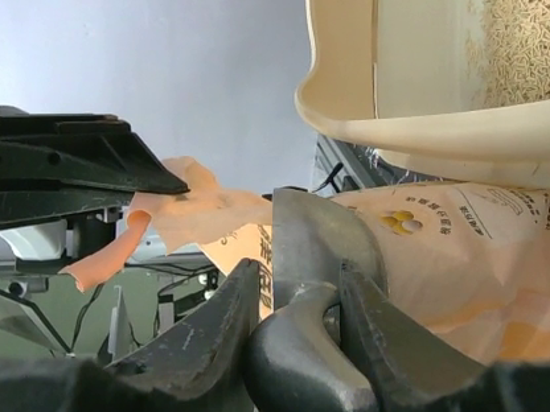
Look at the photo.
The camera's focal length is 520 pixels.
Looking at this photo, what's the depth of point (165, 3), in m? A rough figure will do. 0.84 meters
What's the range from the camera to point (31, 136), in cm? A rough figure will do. 33 centimeters
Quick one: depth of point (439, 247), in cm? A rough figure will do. 22 centimeters
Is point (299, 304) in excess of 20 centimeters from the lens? No
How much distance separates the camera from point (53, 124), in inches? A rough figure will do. 14 inches
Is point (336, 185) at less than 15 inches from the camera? No
